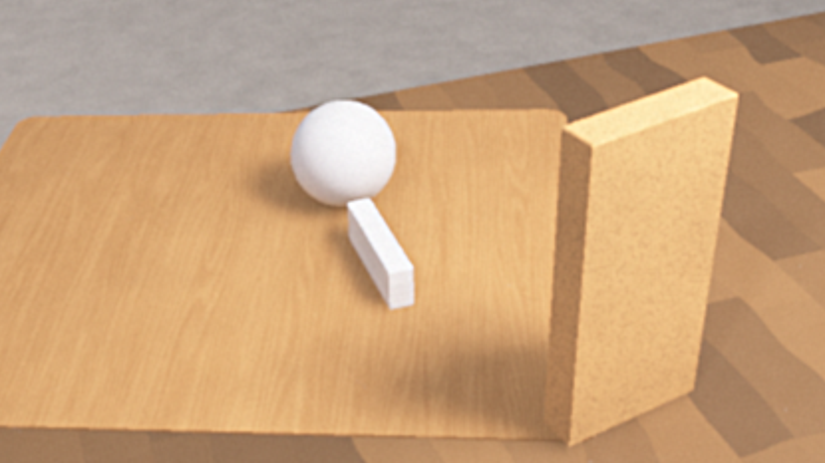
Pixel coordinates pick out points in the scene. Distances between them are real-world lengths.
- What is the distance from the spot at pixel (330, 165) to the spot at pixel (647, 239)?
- 254 mm
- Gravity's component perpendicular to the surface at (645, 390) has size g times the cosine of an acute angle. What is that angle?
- 90 deg
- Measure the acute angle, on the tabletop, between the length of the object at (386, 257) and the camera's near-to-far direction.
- 19 deg
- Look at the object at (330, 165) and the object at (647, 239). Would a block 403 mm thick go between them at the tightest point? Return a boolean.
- False
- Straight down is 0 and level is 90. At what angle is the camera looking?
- 57 deg
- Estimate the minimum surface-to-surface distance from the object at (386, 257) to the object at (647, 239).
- 122 mm
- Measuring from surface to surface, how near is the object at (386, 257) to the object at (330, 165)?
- 14 mm
